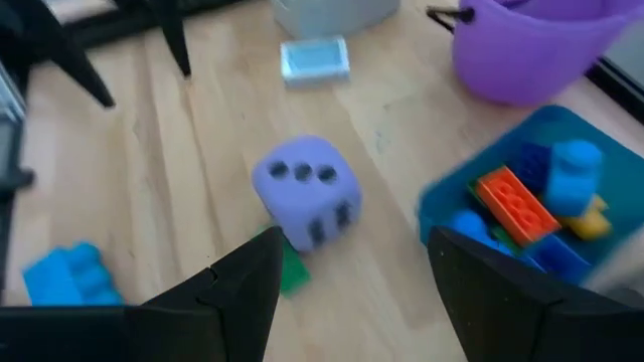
Is the measured width of the die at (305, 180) below 0.16 m? (Y/N) Answer: Y
In the photo, is the die further right or further left than the blue brick at (67, 280)? Answer: right
in the photo, does the blue brick at (67, 280) have to go down or up to get to the die? Answer: up
